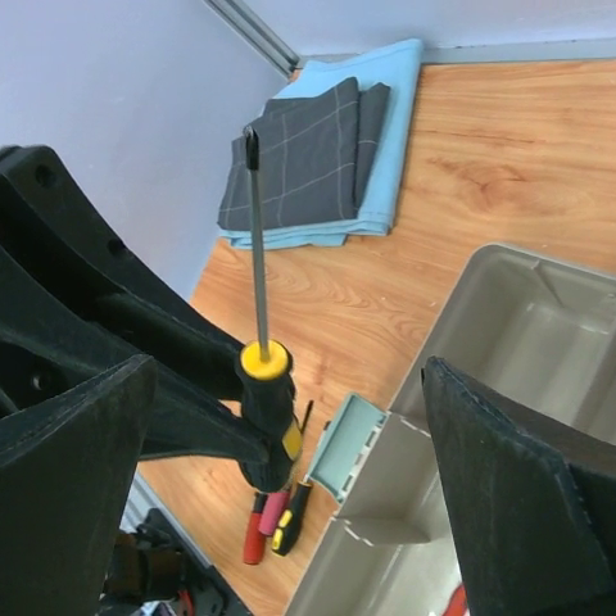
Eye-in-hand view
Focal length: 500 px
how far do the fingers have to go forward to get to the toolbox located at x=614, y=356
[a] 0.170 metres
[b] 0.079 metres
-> b
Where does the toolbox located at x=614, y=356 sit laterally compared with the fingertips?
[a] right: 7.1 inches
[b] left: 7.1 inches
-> a
